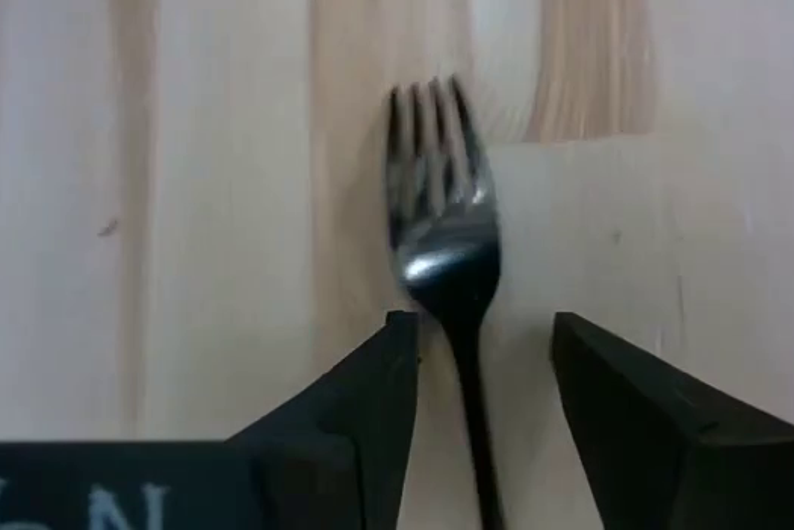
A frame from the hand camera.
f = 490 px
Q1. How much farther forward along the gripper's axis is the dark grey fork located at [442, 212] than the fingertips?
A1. About 7 millimetres.

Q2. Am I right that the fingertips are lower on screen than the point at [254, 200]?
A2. Yes.

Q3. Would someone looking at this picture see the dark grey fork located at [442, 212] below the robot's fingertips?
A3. No.

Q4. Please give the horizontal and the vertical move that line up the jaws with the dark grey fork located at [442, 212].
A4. 12 millimetres to the left, then 26 millimetres up.

